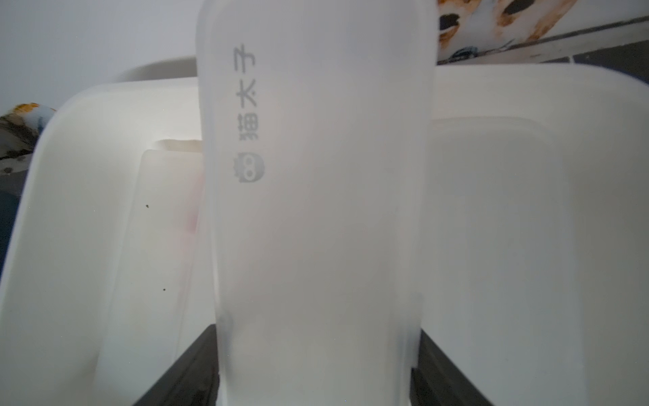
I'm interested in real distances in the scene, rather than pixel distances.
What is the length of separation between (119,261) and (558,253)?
0.290 metres

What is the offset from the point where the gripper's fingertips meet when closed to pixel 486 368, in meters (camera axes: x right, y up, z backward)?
(0.083, -0.024, -0.015)

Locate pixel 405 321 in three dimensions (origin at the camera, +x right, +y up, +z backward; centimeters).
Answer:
(4.7, -5.7, -11.9)

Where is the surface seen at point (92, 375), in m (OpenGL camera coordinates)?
(-0.171, -0.122, -0.174)

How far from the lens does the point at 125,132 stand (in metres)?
0.177

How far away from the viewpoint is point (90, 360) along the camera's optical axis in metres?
0.174

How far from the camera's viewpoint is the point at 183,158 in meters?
0.188

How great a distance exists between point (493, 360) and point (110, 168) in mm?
280

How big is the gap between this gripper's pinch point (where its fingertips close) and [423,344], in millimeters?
41

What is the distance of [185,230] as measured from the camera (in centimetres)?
18.0

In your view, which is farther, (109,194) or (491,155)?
(109,194)

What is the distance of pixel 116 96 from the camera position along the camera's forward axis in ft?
0.499

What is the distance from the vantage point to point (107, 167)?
18.1 centimetres

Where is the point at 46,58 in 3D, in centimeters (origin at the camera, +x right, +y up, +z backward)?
(-21.0, 10.8, -17.7)

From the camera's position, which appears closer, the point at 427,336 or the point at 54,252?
the point at 427,336

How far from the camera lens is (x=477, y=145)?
0.123 meters

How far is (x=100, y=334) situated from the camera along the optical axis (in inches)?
7.12

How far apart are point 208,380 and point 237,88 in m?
0.095

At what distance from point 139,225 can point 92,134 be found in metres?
0.070

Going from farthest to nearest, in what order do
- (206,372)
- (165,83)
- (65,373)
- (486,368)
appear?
(65,373), (165,83), (486,368), (206,372)

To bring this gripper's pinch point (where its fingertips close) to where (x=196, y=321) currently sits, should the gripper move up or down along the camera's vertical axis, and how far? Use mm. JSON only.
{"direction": "down", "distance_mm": 28}

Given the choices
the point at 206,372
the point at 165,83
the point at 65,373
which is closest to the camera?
the point at 206,372

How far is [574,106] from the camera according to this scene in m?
0.104

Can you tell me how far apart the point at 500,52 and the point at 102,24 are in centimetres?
30.4

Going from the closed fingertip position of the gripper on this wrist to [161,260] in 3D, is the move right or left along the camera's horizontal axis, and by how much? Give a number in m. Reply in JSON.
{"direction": "left", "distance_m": 0.123}

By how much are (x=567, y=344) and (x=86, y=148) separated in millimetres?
308

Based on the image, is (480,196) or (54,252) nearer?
(480,196)
